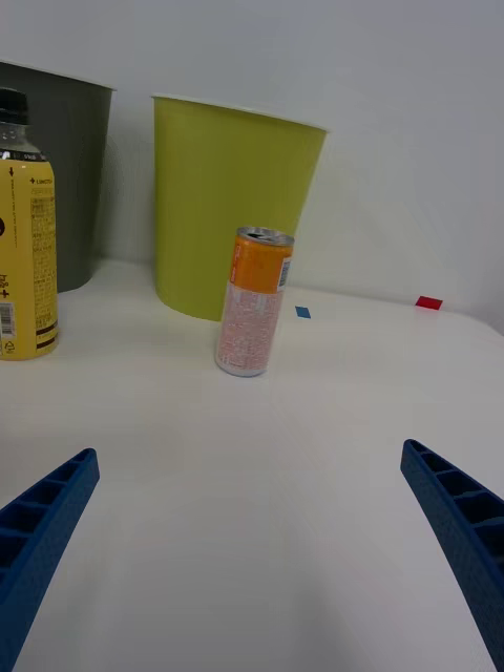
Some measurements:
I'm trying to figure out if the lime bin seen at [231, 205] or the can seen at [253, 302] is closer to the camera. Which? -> the can
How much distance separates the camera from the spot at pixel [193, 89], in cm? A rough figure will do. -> 53 centimetres
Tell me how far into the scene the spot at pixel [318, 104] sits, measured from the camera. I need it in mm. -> 541 millimetres
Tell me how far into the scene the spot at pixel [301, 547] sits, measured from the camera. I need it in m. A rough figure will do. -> 0.24 metres
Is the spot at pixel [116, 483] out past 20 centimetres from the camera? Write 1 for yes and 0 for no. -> 1
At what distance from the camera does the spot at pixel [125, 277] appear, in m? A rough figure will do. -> 0.57 metres
